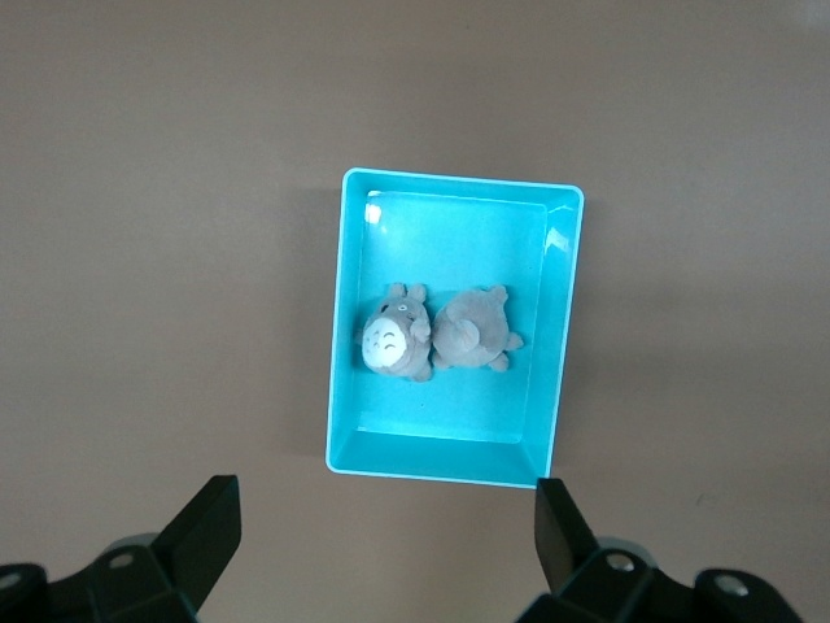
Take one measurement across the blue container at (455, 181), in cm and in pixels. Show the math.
Physical size ≈ 24.6 cm
Edges: (334, 319), (565, 338)
Size in pixels = √((565 - 334)² + (338 - 319)²) = 232 px
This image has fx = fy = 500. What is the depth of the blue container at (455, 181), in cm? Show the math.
Depth = focal length × physical size / size in pixels = 500 × 24.6 / 232 = 53.0 cm
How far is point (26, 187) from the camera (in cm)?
59.9
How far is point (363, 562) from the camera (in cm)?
66.5
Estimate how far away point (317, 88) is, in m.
0.582
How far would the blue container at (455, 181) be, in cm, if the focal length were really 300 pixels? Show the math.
Depth = focal length × physical size / size in pixels = 300 × 24.6 / 232 = 31.8 cm
